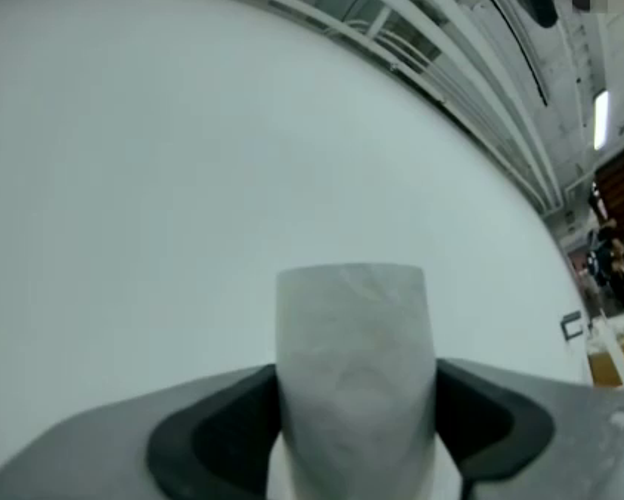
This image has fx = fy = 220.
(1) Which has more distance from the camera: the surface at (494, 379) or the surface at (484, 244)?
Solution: The surface at (484, 244)
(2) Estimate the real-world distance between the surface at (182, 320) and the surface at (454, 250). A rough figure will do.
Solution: 446 mm
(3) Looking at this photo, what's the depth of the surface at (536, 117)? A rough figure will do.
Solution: 1297 mm
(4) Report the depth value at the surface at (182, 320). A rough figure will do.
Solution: 142 mm
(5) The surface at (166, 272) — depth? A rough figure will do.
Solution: 150 mm
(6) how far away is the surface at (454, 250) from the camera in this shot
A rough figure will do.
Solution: 386 mm
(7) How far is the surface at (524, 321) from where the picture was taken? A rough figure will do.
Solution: 436 mm
